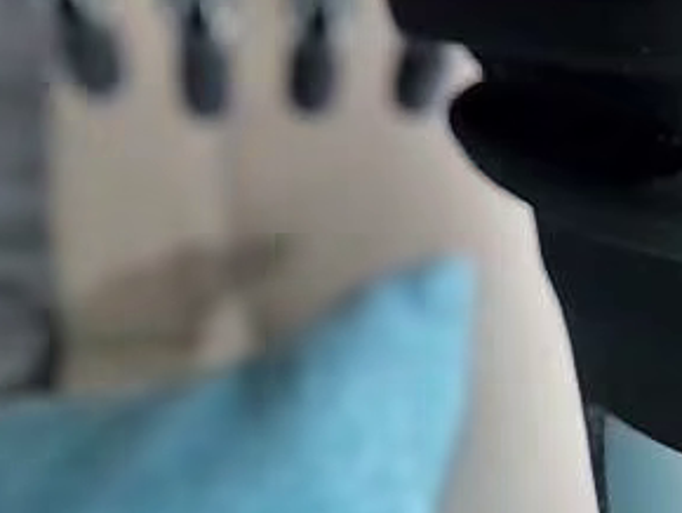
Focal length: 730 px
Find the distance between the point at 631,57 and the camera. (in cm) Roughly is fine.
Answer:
7 centimetres
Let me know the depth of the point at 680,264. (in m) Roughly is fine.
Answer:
0.08 metres
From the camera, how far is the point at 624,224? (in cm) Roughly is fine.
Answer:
7 centimetres
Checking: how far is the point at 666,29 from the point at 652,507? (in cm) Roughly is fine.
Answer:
7 centimetres
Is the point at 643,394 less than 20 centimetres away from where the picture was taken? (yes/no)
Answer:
Yes
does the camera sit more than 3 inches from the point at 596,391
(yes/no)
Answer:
Yes
